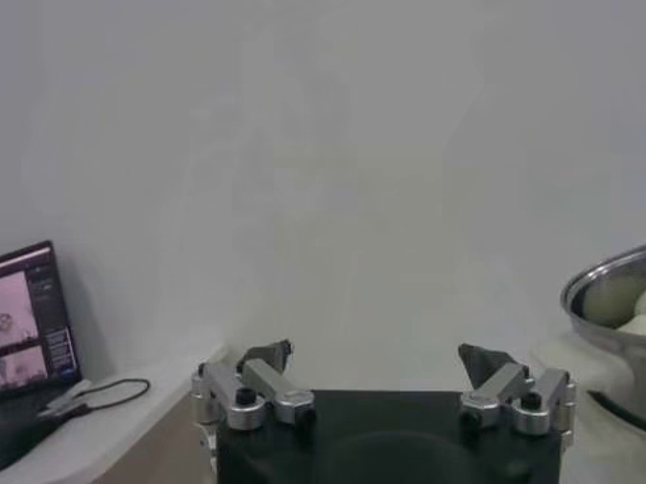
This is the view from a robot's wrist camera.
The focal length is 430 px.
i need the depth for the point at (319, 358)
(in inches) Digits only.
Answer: 29.1
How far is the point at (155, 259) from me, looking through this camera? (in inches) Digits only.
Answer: 30.9
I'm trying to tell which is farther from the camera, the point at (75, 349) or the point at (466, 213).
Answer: point at (75, 349)
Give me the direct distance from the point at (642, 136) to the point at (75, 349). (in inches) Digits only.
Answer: 38.8
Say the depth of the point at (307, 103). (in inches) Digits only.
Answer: 28.1
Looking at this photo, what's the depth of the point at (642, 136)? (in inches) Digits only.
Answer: 23.6
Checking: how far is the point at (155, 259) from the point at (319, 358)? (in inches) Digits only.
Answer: 13.1
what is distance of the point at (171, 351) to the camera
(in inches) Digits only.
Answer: 31.2
